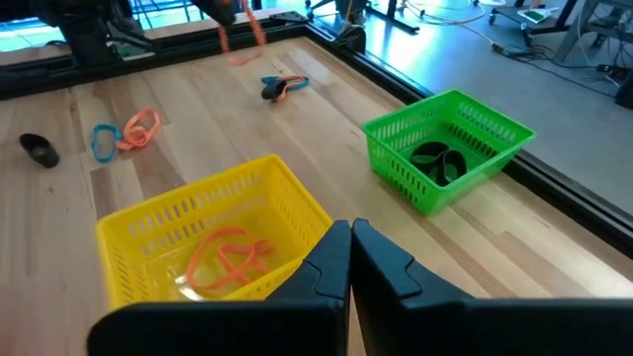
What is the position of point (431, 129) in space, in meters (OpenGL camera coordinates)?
(0.138, 0.062, -0.406)

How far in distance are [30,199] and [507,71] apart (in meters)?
2.86

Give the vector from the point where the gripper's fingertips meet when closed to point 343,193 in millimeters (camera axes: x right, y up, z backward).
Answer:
(12, 2, -234)

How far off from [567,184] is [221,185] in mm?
351

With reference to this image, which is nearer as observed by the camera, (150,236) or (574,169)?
(150,236)

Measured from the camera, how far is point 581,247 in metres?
0.30

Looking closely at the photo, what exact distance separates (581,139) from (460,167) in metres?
2.03

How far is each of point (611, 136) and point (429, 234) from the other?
89.55 inches

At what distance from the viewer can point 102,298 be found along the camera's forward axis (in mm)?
254

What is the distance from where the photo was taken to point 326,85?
0.50 m

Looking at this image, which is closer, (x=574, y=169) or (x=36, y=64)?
(x=36, y=64)

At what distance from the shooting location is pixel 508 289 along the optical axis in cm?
27.1

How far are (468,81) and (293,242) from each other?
2.43 m

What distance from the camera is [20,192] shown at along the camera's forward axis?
0.33 metres

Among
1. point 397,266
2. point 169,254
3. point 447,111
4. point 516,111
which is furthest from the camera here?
point 516,111

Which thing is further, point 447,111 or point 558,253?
point 447,111

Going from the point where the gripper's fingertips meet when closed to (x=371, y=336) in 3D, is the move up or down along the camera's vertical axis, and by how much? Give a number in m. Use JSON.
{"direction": "down", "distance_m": 0.019}

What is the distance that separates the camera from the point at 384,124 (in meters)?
0.35

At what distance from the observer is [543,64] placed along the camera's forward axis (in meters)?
2.56

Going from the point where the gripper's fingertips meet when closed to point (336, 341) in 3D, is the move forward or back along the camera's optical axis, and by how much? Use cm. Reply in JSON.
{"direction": "back", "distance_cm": 7.3}

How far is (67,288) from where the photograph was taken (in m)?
0.26

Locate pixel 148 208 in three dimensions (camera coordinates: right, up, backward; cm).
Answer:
(-13.8, -2.4, -25.4)

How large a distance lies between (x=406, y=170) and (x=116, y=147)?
1.104ft

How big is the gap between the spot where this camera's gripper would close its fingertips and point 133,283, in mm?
203

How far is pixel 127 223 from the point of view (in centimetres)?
25.0

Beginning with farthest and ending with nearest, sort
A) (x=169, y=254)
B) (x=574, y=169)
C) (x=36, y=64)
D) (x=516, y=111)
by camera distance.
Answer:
(x=516, y=111) → (x=574, y=169) → (x=36, y=64) → (x=169, y=254)

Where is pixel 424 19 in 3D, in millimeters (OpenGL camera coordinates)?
(1019, 1588, -3195)
